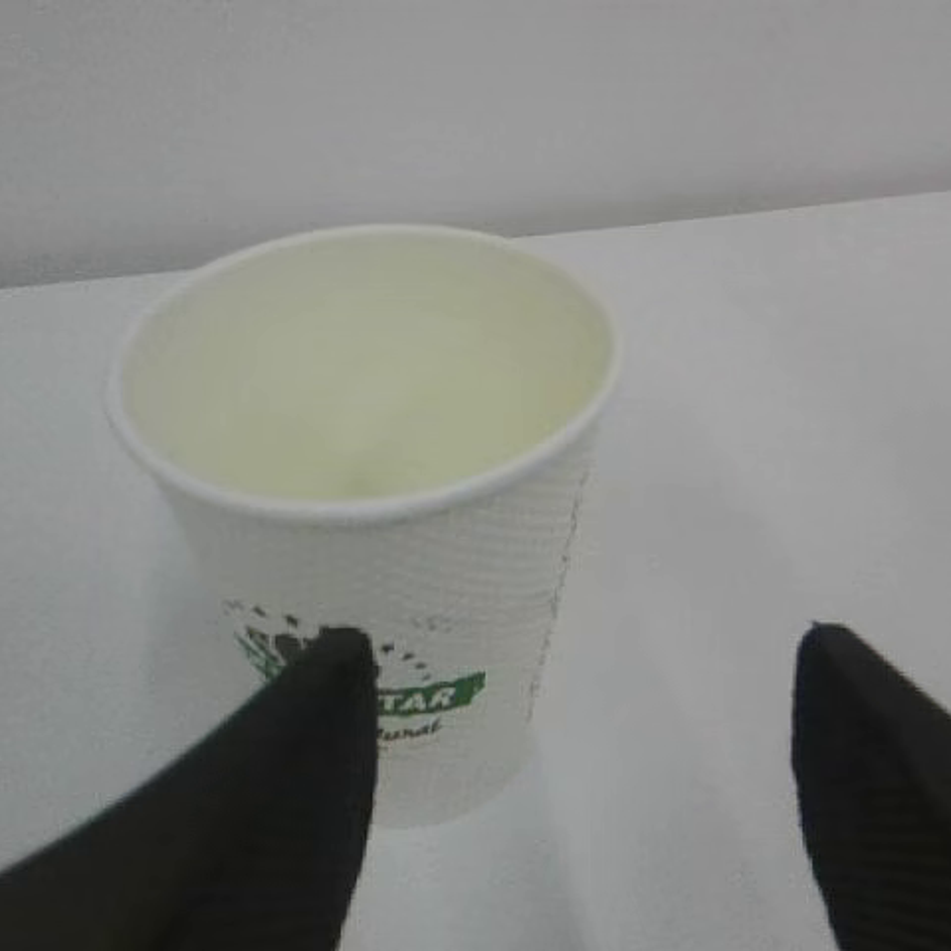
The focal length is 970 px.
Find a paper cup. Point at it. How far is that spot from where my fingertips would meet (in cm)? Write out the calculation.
Where the fingertips would meet: pixel (586, 700), depth ~ 12.0 cm
Paper cup: pixel (242, 397), depth ~ 20.7 cm
Ahead = object depth - fingertip depth = 20.7 - 12.0 = 8.7 cm
Right of the fingertips ~ -7.1 cm
Down from the fingertips ~ -4.2 cm
Total distance = sqrt(ahead**2 + right**2 + down**2) = sqrt(8.7**2 + (-7.1)**2 + (-4.2)**2) = 12.0 cm
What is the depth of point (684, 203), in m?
0.508
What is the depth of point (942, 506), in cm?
32.1
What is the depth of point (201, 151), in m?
0.418
